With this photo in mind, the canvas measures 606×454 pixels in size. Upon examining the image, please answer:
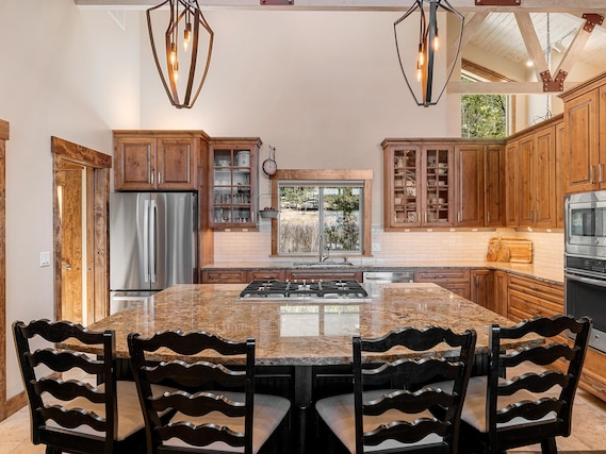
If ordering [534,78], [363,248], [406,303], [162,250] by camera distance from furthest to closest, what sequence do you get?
[534,78], [363,248], [162,250], [406,303]

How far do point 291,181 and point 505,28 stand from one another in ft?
12.9

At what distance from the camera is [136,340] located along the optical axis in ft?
4.66

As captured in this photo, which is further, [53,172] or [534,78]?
[534,78]

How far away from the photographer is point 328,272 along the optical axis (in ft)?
16.2

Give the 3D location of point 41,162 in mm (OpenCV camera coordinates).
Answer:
(-2235, -555, 3580)

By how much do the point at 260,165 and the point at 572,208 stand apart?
3.68 meters

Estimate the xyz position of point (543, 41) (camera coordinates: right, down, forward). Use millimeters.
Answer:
(3689, -2839, 6213)

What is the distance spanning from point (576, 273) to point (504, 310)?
1.48 metres

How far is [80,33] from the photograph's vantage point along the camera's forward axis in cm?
419

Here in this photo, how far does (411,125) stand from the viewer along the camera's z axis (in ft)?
18.5

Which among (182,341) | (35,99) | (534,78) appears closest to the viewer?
(182,341)

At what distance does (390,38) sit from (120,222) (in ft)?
14.0

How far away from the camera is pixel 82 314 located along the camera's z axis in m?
4.96

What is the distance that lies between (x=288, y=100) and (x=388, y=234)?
7.56 ft

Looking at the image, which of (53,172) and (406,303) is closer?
(406,303)

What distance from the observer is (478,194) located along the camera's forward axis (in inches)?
209

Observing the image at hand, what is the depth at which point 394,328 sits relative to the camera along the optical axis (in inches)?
76.6

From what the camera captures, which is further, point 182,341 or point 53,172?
point 53,172

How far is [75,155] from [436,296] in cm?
355

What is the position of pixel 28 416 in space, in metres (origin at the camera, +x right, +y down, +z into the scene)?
(-2.07, 1.43, 3.16)

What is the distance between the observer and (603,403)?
3196 millimetres

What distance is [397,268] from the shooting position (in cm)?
498
